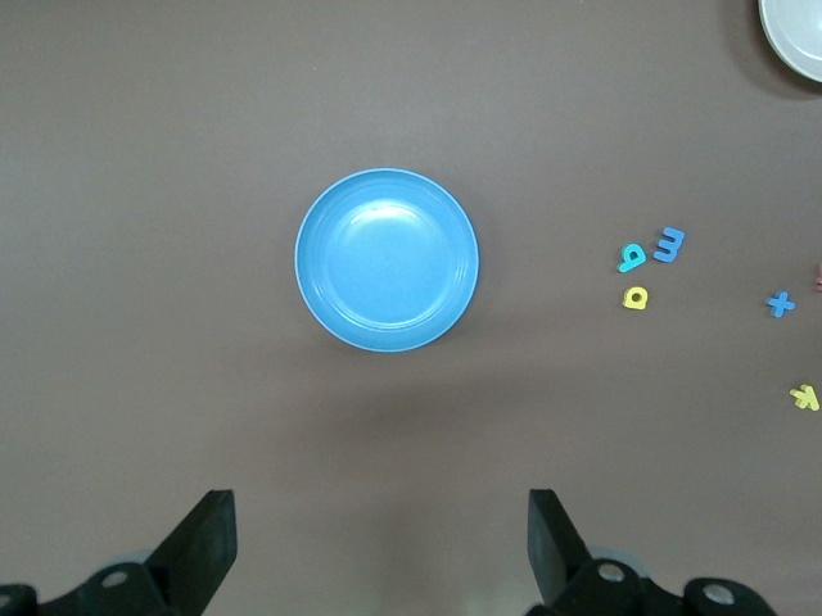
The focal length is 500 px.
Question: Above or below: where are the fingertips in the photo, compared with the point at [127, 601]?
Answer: above

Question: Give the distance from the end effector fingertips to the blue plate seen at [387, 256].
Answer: 40.3 cm

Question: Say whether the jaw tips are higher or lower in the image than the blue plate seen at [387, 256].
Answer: lower

